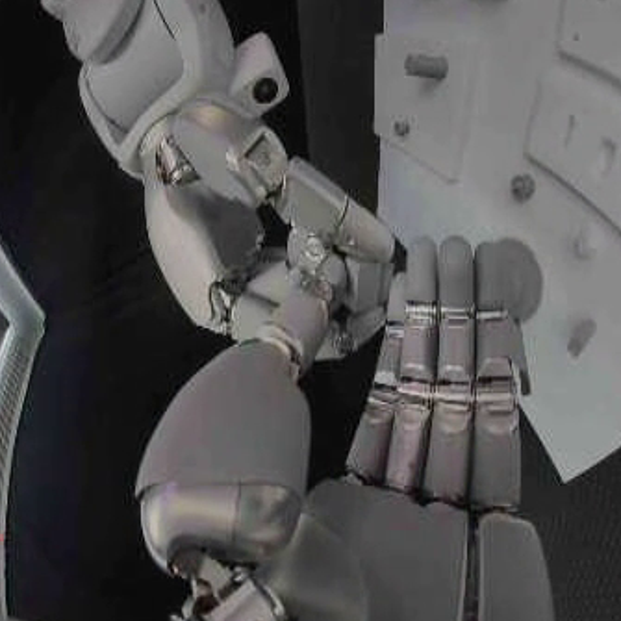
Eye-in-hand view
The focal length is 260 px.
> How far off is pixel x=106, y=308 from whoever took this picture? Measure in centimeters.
103.8 cm.
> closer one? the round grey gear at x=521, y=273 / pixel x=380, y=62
The round grey gear at x=521, y=273.
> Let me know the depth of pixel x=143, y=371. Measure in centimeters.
78.8 cm.
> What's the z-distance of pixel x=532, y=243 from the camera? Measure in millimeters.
143 mm.
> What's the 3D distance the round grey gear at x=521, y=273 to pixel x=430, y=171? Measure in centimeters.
13.1 cm.
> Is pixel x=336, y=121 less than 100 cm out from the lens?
Yes.
